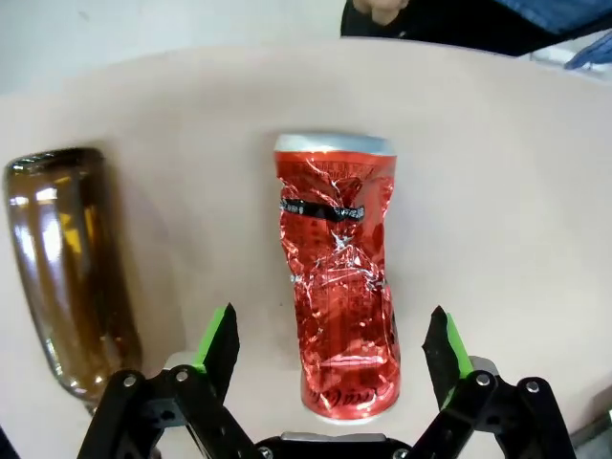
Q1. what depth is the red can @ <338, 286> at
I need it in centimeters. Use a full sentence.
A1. Measured from the camera, the red can @ <338, 286> is 12.4 centimeters away.

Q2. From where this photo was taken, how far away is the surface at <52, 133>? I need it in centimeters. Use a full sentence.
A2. The camera is separated from the surface at <52, 133> by 13.2 centimeters.

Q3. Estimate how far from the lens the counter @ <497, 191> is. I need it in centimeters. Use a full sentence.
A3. The estimated depth of the counter @ <497, 191> from the camera is 18.3 centimeters.

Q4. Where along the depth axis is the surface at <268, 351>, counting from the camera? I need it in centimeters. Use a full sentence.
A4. The distance between the lens and the surface at <268, 351> is 17.1 centimeters.

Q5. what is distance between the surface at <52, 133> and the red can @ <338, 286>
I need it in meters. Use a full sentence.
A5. A straight line from the surface at <52, 133> to the red can @ <338, 286> would be 0.149 meters long.

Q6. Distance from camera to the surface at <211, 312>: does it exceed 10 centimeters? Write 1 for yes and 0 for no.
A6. 1

